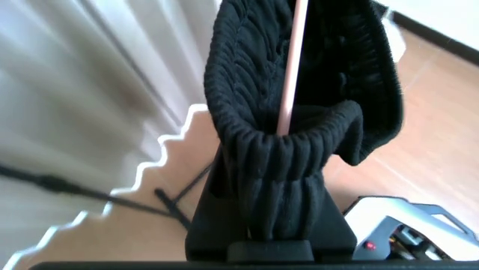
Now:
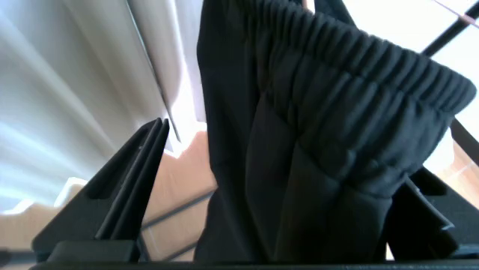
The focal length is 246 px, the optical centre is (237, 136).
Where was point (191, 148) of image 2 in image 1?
[191, 127]
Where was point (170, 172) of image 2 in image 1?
[181, 152]
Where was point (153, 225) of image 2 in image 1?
[183, 196]
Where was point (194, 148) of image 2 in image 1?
[195, 126]
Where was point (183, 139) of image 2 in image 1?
[183, 122]
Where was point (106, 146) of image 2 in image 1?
[122, 143]
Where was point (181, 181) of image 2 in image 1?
[193, 155]
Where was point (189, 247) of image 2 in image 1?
hidden
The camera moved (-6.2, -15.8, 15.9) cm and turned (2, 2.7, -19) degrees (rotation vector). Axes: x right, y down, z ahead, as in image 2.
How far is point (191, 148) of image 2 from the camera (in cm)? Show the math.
Match in image 1: (191, 127)
Lens distortion: small
Corrected for the turn = (191, 127) rotated by (-2, -2.7, 19) degrees = (183, 119)
Parallax in y = 119 - 148 = -29 px
Pixels from centre = 119 - 136 = -17 px
Depth = (focal length * move down - pixels from centre * move ahead) / parallax = (246 * (-15.8) - (-17) * 15.9) / (-29) = (-3886.8 - (-270.3)) / (-29) = -3616.5 / (-29) = 124.7 cm
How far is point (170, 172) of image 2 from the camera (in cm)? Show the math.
Match in image 1: (181, 152)
Lens distortion: small
Corrected for the turn = (181, 152) rotated by (-2, -2.7, 19) degrees = (165, 139)
Parallax in y = 139 - 172 = -33 px
Pixels from centre = 139 - 136 = 3 px
Depth = (focal length * move down - pixels from centre * move ahead) / parallax = (246 * (-15.8) - 3 * 15.9) / (-33) = (-3886.8 - 47.7) / (-33) = -3934.5 / (-33) = 119.2 cm
